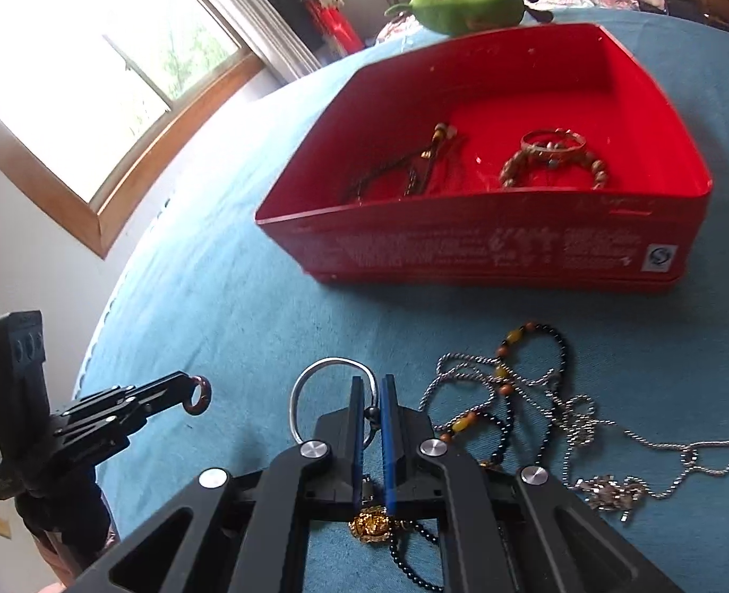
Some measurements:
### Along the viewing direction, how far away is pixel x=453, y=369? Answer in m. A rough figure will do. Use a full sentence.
In this image, the depth of pixel x=453, y=369 is roughly 0.16 metres.

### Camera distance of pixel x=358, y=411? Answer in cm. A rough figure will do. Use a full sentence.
Pixel x=358, y=411 lies at roughly 10 centimetres from the camera.

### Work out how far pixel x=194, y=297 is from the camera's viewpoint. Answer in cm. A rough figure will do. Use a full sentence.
The range from the camera to pixel x=194, y=297 is 34 centimetres.

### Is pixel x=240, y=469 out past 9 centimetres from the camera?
Yes.

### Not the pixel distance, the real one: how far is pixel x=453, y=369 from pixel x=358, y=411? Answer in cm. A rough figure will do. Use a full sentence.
Taking depth into account, pixel x=453, y=369 and pixel x=358, y=411 are 8 centimetres apart.

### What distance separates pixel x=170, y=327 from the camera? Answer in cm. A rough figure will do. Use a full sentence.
The camera is separated from pixel x=170, y=327 by 34 centimetres.

